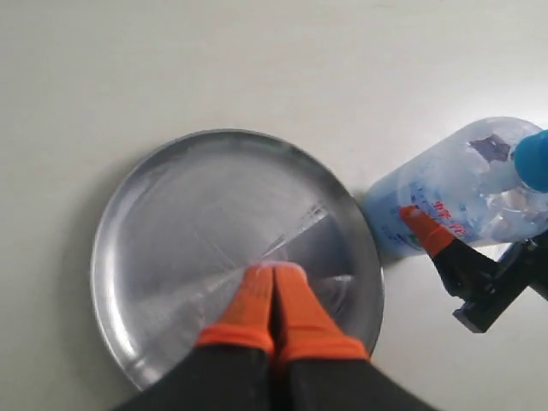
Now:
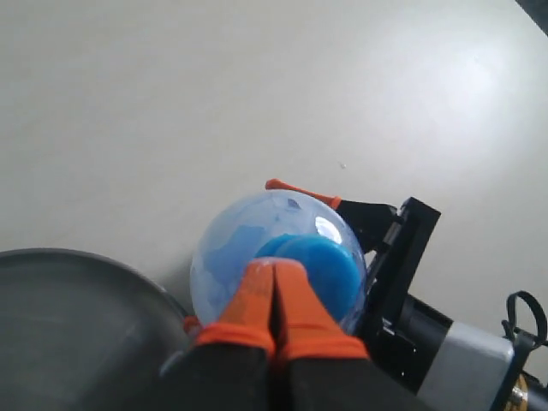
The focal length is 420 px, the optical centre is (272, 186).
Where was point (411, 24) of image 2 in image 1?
[527, 104]
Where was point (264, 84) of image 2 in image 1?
[421, 110]
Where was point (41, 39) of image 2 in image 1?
[291, 40]
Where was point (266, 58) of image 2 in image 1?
[425, 94]
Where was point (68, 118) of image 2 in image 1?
[299, 91]
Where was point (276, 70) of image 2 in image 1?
[431, 104]
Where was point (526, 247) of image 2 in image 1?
out of view
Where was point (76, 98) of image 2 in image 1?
[306, 81]
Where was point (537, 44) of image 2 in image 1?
out of view
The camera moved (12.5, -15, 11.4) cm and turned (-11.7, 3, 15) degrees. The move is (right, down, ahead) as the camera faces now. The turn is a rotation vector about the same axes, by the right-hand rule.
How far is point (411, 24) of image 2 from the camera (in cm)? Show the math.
Same point in image 1: (527, 104)
Lens distortion: small
Without the rotation = (527, 104) rotated by (11.7, -3, -15) degrees = (474, -51)
Parallax in y = -51 − 24 = -75 px
Pixels from centre = -51 − 186 = -237 px
Depth = (focal length × move down − pixels from centre × move ahead) ÷ parallax = (420 × (-15) − (-237) × 11.4) ÷ (-75) = (-6300 − (-2701.8)) ÷ (-75) = -3598.2 ÷ (-75) = 48.0 cm
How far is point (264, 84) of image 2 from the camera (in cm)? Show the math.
Same point in image 1: (421, 110)
Lens distortion: small
Without the rotation = (421, 110) rotated by (11.7, -3, -15) degrees = (369, -16)
Parallax in x = 369 − 264 = 105 px
Pixels from centre = 369 − 272 = 97 px
Depth = (focal length × move right − pixels from centre × move ahead) ÷ parallax = (420 × 12.5 − 97 × 11.4) ÷ 105 = (5250 − 1105.8) ÷ 105 = 4144.2 ÷ 105 = 39.5 cm
